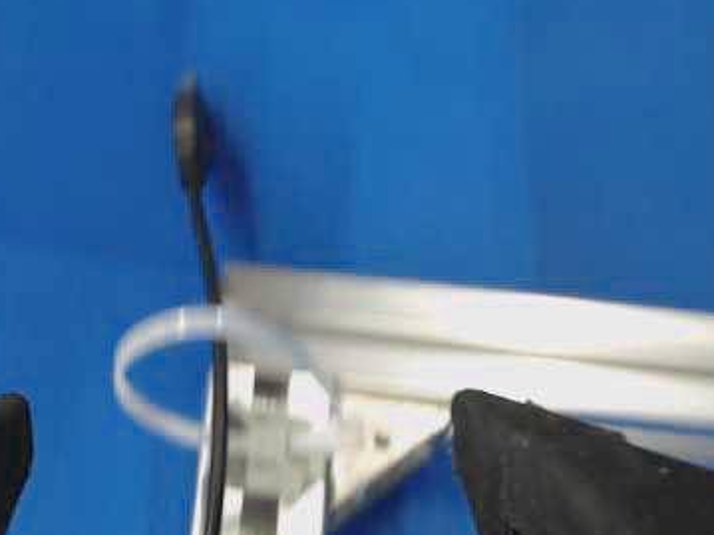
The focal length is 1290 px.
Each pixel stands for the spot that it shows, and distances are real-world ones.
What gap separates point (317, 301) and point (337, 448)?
40 millimetres

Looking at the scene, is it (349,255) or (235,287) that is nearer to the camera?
(235,287)

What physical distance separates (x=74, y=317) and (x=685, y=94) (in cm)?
19.3

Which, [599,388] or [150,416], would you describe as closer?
[150,416]

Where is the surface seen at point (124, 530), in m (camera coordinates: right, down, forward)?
(-0.055, 0.062, 0.301)

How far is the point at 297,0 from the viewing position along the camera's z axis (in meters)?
0.402

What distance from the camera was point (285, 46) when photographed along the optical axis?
1.283 feet

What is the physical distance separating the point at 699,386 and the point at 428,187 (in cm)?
9.9

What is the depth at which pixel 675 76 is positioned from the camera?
1.315 ft

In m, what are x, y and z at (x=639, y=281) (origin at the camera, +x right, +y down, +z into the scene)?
(0.076, 0.004, 0.358)

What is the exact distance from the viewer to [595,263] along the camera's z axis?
1.180ft

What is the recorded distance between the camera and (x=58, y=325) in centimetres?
33.0

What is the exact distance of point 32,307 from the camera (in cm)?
33.2

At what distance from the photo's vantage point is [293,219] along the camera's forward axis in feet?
1.169

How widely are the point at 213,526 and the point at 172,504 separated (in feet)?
0.117

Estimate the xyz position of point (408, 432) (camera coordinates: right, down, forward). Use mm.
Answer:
(12, 38, 297)

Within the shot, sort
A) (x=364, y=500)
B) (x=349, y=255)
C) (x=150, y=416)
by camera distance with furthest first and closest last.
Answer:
(x=349, y=255) > (x=364, y=500) > (x=150, y=416)

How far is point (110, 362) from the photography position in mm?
325

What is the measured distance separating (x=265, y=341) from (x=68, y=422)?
9.5 cm

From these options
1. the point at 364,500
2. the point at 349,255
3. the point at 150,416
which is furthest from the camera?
the point at 349,255

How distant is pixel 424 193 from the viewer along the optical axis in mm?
366

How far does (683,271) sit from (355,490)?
4.93 inches
